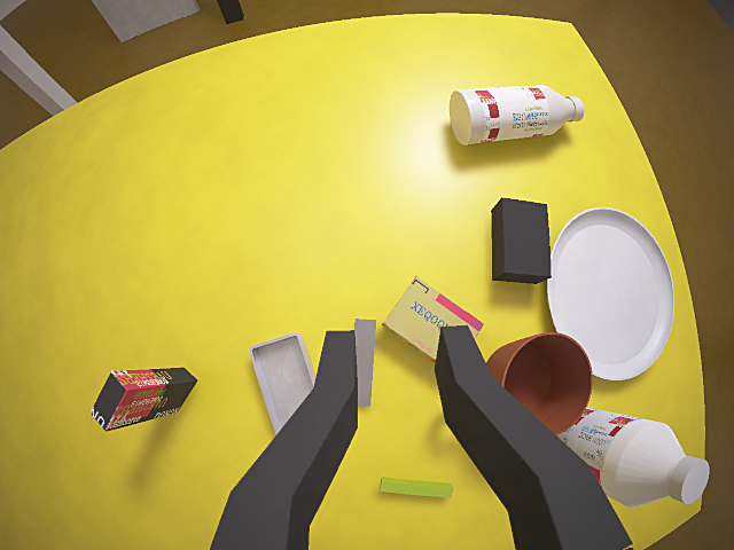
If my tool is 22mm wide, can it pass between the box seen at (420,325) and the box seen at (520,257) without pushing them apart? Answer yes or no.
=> Yes.
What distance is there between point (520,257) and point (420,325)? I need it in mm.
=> 107
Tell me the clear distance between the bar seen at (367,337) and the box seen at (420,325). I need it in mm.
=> 5
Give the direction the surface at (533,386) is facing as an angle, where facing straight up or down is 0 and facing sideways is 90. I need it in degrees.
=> 0
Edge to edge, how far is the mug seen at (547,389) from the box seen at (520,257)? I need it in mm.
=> 53
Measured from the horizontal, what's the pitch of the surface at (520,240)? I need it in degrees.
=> 0
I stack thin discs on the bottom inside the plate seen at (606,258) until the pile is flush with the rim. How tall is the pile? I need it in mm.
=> 13
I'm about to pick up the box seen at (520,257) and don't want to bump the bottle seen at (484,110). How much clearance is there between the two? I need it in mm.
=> 66
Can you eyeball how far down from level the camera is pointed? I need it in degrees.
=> 78
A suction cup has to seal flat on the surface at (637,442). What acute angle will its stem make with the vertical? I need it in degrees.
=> 60
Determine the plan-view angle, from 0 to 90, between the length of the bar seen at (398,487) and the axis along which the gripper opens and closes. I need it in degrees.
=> 11
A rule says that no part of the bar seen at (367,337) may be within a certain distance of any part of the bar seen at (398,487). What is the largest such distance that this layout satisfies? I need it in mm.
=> 69
